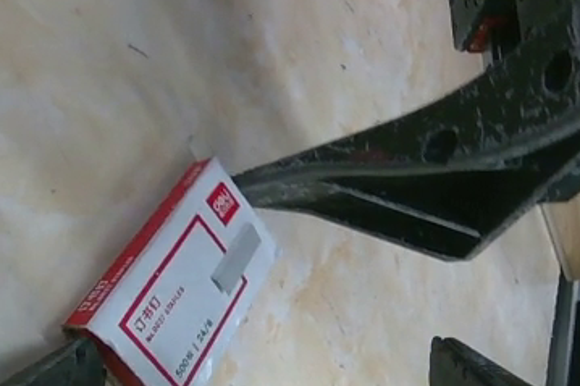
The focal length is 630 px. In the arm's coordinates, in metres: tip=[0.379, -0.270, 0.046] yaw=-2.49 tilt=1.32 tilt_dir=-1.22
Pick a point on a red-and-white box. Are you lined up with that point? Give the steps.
Red-and-white box: at (172, 301)
Going straight down, the gripper lands at: (192, 366)
Gap right in the image ≈ -0.008 m
Gap up in the image ≈ 0.015 m
Image right, in the arm's axes = (cos(yaw), sin(yaw)) = (cos(-2.49), sin(-2.49)) = (-0.795, -0.606)
Image up, in the arm's axes = (-sin(yaw), cos(yaw)) = (0.606, -0.795)
Move = gap right · image right + gap up · image up = -0.008 · (-0.795, -0.606) + 0.015 · (0.606, -0.795) = (0.015, -0.007) m
New position = tip + move = (0.379, -0.270) + (0.015, -0.007) = (0.394, -0.277) m
Distance to move = √(0.015² + (-0.007)²) = 0.017 m
Lined up (within 0.02 m)? 0.017 < 0.02, so yes
